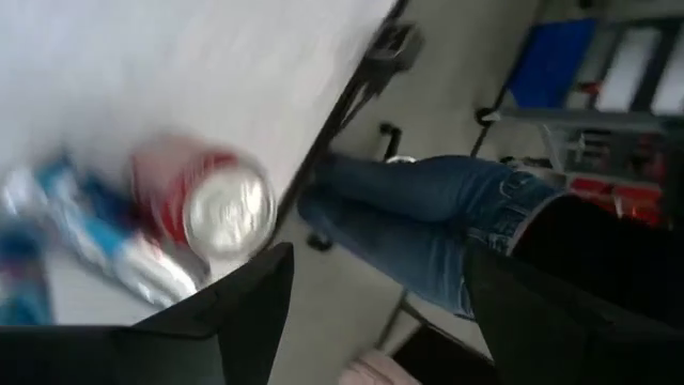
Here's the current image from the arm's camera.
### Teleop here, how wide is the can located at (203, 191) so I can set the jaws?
Best guess: 0.054 m.

